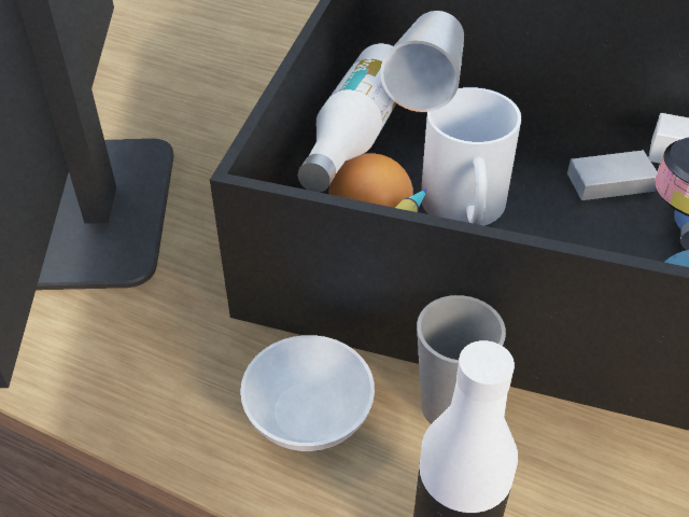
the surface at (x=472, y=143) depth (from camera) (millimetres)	810
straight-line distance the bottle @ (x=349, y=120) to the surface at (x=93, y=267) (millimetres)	285
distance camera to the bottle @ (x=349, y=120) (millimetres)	812
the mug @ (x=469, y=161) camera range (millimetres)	825
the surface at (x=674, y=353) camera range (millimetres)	672
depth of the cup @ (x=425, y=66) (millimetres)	886
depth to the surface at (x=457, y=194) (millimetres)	858
